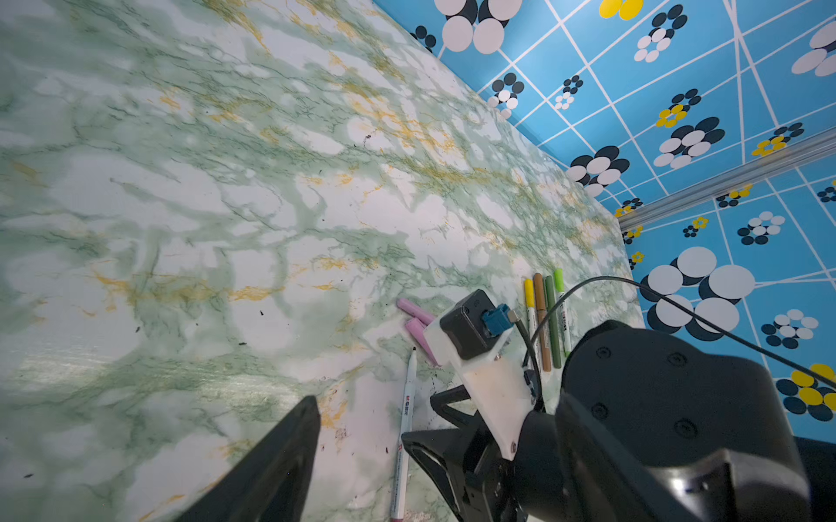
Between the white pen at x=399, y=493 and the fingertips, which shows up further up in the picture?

the fingertips

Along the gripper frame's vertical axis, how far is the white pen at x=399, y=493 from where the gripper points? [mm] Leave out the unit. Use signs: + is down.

200

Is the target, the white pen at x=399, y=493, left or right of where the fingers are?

left

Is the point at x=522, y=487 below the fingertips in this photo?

yes

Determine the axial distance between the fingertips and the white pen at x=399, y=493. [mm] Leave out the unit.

70

